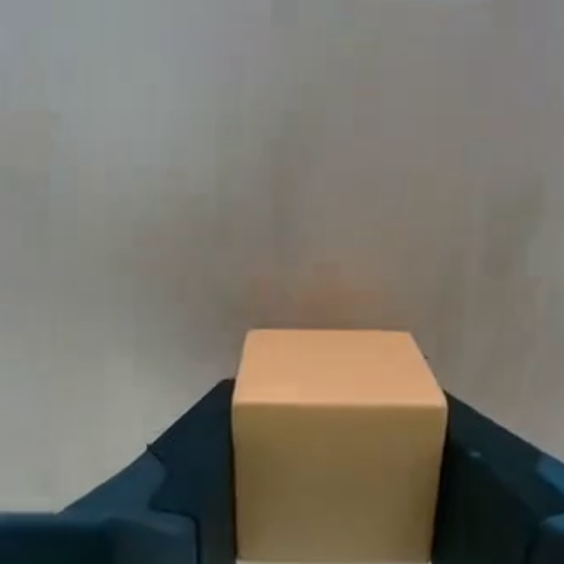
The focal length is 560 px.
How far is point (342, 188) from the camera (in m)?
0.11
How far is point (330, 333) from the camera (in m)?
0.11
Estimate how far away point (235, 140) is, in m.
0.11
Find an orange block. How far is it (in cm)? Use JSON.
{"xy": [335, 444], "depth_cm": 8.4}
